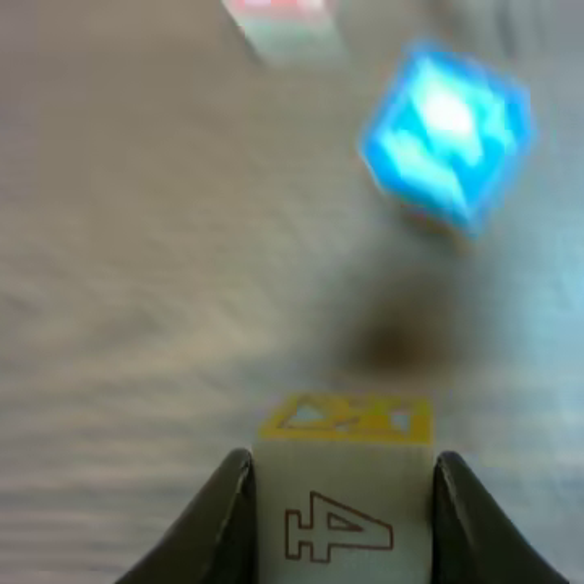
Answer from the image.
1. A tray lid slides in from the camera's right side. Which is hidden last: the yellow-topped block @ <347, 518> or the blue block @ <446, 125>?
the yellow-topped block
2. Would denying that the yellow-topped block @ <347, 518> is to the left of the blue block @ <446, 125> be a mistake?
yes
